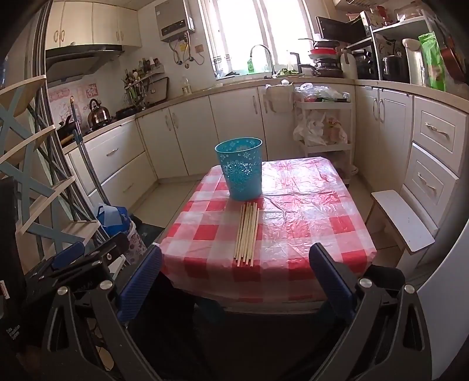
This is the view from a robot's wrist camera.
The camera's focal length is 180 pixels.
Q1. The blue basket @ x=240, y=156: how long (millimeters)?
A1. around 196 millimeters

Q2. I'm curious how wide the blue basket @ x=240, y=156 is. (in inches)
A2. around 4.3 inches

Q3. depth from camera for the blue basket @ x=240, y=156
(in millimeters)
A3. around 447 millimeters

